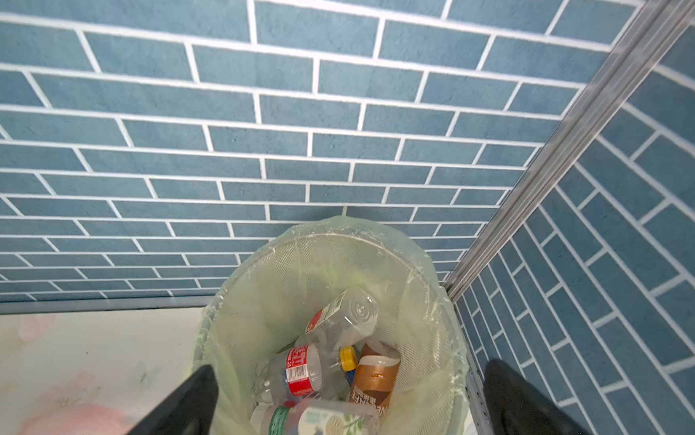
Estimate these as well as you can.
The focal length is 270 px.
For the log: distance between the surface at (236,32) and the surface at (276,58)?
1.6 inches.
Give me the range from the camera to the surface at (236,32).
10.4 inches.
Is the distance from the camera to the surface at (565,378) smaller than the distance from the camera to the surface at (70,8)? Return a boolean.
False
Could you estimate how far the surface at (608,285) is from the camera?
14.0 inches.
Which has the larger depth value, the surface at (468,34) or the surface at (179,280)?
The surface at (179,280).
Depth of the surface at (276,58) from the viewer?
11.2 inches.
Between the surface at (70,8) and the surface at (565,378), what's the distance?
28.3 inches.
